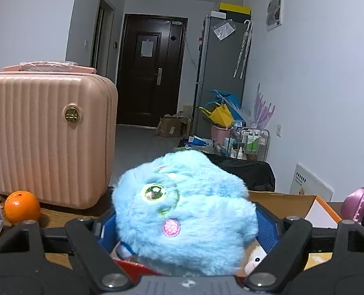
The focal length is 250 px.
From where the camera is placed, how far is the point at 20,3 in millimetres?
2065

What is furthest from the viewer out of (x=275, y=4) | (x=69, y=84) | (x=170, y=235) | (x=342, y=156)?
(x=275, y=4)

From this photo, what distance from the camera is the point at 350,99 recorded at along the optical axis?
954mm

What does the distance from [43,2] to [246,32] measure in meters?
2.335

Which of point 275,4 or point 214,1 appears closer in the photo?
point 275,4

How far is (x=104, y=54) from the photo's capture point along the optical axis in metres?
3.598

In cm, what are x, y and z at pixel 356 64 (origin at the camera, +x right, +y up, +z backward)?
(77.9, 37.2, -89.7)

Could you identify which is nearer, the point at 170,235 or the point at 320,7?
the point at 170,235

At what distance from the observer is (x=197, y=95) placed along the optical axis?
2917 mm

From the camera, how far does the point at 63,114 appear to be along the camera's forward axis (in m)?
0.358

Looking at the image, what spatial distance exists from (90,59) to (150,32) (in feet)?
5.173

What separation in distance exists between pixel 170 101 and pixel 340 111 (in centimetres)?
379.5

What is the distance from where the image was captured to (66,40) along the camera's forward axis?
88.43 inches

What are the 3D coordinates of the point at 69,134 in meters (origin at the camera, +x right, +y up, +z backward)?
(-0.174, 0.019, -0.367)

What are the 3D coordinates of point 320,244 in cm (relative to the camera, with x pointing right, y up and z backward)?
(5.7, -4.1, -8.8)

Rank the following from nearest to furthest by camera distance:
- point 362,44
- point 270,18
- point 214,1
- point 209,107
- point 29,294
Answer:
point 29,294 < point 362,44 < point 270,18 < point 209,107 < point 214,1

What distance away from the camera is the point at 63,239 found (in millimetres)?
92

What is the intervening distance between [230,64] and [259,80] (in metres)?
0.600

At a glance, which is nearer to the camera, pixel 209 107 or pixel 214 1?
pixel 209 107

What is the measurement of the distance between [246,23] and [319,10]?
161.7cm

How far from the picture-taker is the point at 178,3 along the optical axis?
4.072 meters

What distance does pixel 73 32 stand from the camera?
2.333 meters

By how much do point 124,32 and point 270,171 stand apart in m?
4.093
